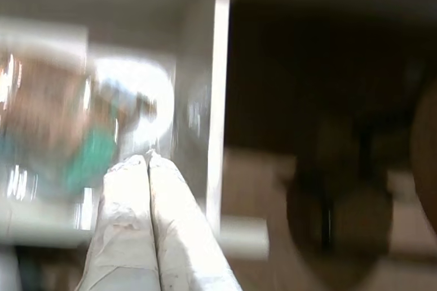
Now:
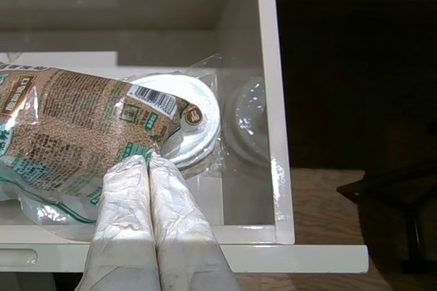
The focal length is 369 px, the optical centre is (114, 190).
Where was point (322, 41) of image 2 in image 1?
[279, 34]
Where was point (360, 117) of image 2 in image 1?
[301, 110]
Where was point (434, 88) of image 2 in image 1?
[366, 91]
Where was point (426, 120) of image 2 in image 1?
[354, 119]
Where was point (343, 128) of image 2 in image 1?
[285, 118]
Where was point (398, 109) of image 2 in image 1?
[334, 107]
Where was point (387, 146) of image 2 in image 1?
[319, 139]
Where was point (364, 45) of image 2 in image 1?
[315, 43]
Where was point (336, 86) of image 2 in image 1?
[286, 79]
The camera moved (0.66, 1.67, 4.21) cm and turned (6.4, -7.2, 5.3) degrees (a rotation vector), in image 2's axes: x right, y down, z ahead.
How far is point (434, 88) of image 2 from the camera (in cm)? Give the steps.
In image 1: (366, 91)
Lens distortion: too large to triangulate
Depth: about 84.0 cm
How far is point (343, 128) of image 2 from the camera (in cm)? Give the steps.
In image 1: (285, 118)
Lens distortion: small
Without the rotation = (285, 118) rotated by (-6.4, 7.2, -5.3) degrees = (335, 138)
Disparity in y = 138 - 128 = 10 px
Pixels from centre = 138 - 190 = -52 px
Depth = (focal length * move down - pixels from centre * move ahead) / disparity = (369 * 1.67 - (-52) * 4.21) / 10 = (616.23 - (-218.92)) / 10 = 835.15 / 10 = 83.5 cm
